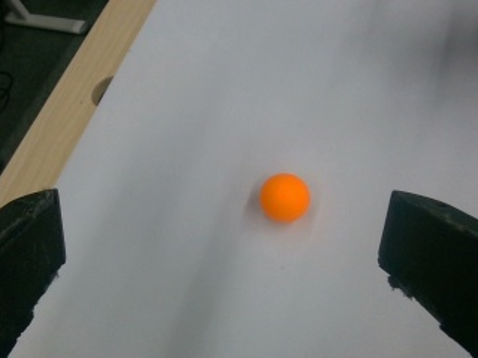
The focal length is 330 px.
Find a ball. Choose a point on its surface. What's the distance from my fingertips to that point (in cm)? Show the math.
Where the fingertips would meet: at (220, 200), depth ~ 11.4 cm
Ball: at (283, 199), depth ~ 25.4 cm
Ahead = object depth - fingertip depth = 25.4 - 11.4 = 14.0 cm
Right of the fingertips ~ 6.1 cm
Down from the fingertips ~ 0.8 cm
Total distance = sqrt(ahead**2 + right**2 + down**2) = sqrt(14.0**2 + 6.1**2 + 0.8**2) = 15.3 cm
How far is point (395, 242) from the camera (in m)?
0.082
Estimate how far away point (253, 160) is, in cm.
31.4
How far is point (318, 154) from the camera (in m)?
0.301
